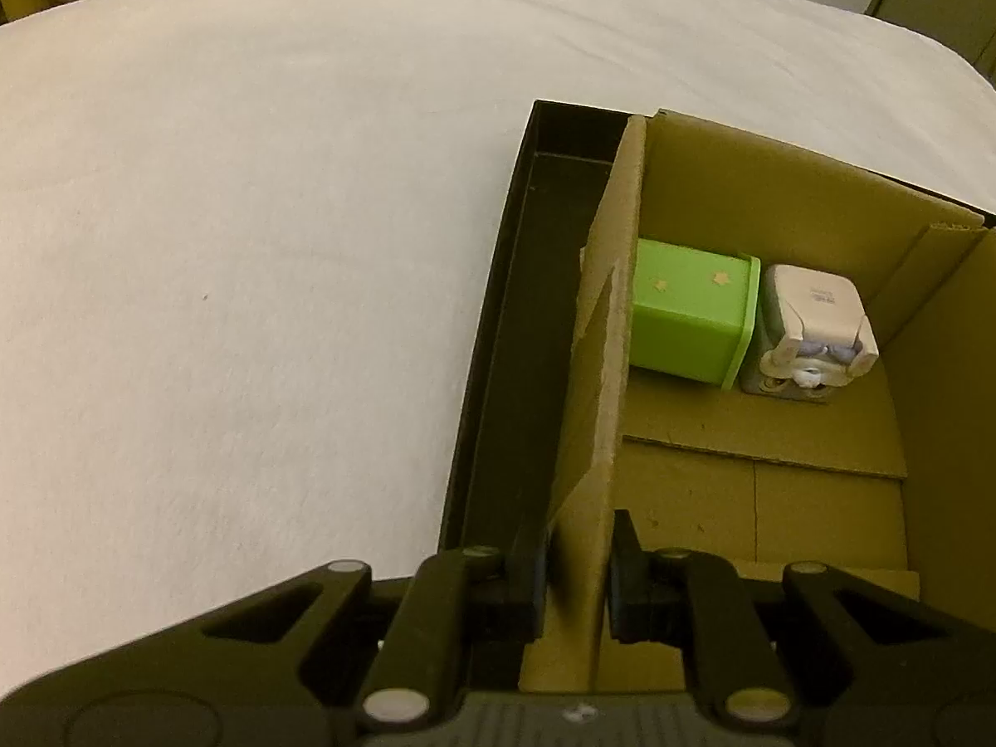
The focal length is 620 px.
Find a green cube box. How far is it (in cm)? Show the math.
Pixel: (695, 304)
Endpoints: (680, 375), (701, 250)
Span in the image = sqrt((701 - 680)^2 + (375 - 250)^2) = 127 px
Real span: about 4.7 cm
Distance = focal length * real span / span in the image = 620 * 4.7 / 127 = 22.9 cm
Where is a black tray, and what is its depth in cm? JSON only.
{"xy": [501, 472], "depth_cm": 23.1}
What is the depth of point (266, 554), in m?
0.20
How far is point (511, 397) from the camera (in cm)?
24.8
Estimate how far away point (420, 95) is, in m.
0.34
